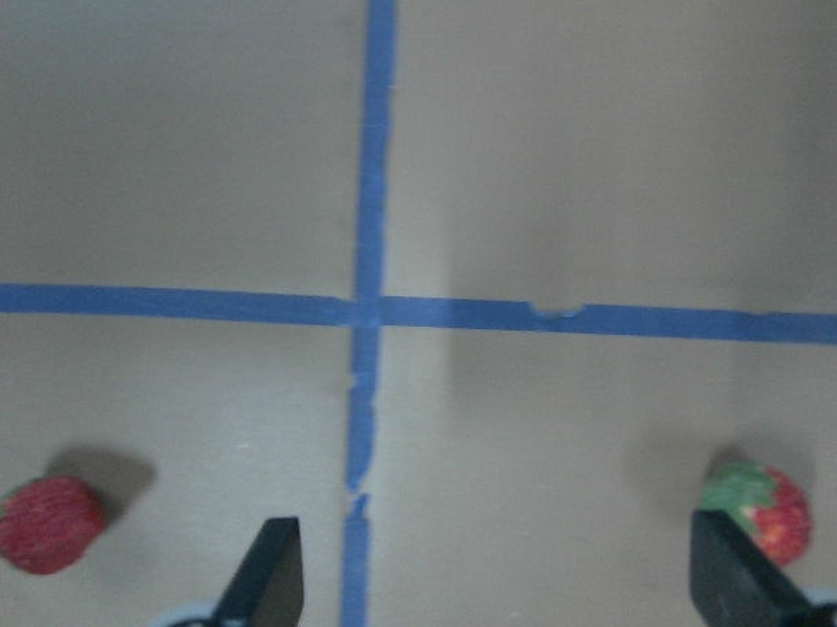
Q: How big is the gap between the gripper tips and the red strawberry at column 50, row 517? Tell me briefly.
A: It's 14.3 cm.
